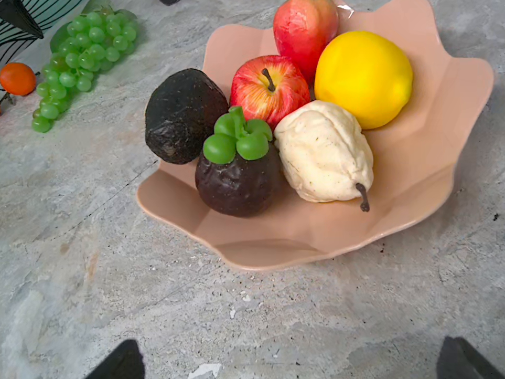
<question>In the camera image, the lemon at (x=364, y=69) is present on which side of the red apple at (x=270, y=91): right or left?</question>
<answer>Right.</answer>
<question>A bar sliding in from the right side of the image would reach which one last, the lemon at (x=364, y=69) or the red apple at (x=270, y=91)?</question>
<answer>The red apple.</answer>
